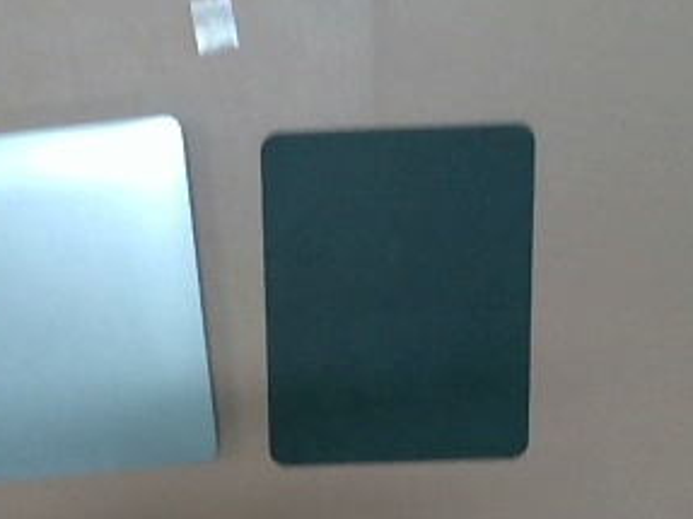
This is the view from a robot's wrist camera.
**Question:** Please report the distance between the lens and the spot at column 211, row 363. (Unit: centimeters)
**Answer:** 57.7

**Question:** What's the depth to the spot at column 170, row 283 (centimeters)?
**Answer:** 56.0

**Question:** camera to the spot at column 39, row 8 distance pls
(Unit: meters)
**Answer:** 0.547

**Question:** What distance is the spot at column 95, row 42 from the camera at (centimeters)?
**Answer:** 55.3

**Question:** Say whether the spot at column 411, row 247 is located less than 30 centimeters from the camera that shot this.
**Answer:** no

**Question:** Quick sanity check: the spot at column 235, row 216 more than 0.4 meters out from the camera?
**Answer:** yes

